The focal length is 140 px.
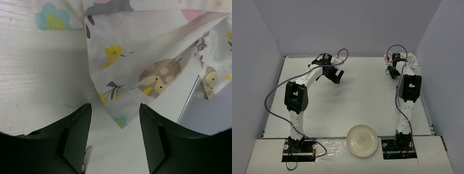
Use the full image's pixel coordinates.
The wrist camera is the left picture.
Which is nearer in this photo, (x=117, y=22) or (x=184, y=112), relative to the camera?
(x=117, y=22)

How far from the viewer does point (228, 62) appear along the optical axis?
211 millimetres

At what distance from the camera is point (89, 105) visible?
0.144 meters

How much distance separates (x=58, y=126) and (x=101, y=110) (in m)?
0.077

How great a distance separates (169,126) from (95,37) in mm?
85

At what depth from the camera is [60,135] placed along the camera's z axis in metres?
0.071

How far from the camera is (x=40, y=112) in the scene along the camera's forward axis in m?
0.131

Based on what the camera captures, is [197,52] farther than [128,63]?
Yes

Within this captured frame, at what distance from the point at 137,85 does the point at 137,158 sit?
14.9 cm

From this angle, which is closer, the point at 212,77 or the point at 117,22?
the point at 117,22

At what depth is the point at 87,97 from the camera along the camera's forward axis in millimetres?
143

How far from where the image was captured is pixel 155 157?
88 millimetres

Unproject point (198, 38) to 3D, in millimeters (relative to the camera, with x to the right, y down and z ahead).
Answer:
(84, -48, 141)

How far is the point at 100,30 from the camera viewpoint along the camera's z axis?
4.53 inches

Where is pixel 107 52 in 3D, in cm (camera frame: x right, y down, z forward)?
(-0.7, -2.9, 12.3)

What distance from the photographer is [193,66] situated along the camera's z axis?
0.617ft

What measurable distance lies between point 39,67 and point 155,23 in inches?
4.31
